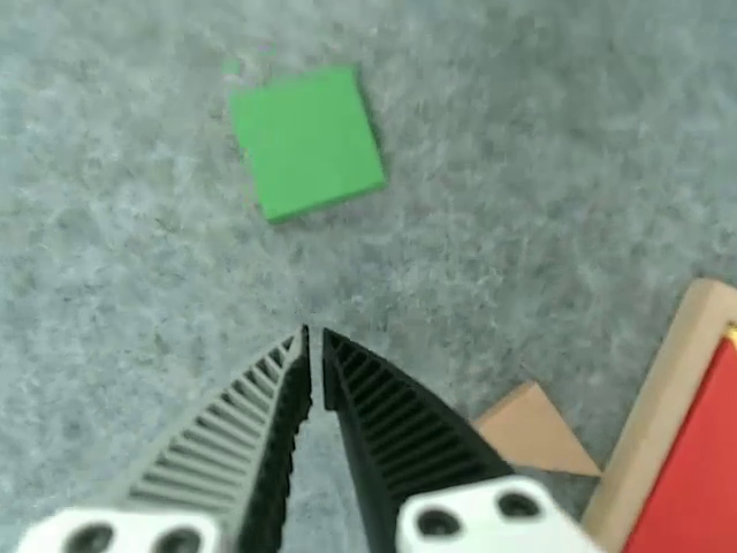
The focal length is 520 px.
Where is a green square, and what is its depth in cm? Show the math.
Position in the image: (305, 141)
Edge pixels: (246, 159), (369, 122)
Span in the image = sqrt((369 - 246)**2 + (159 - 122)**2) = 128 px
True span ~ 3.7 cm
Distance from the camera = focal length * true span / span in the image = 520 * 3.7 / 128 = 15.0 cm
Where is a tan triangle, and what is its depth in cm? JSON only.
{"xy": [536, 433], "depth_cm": 15.2}
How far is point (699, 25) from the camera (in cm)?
16.0
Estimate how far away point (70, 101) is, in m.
0.153
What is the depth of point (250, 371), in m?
0.109
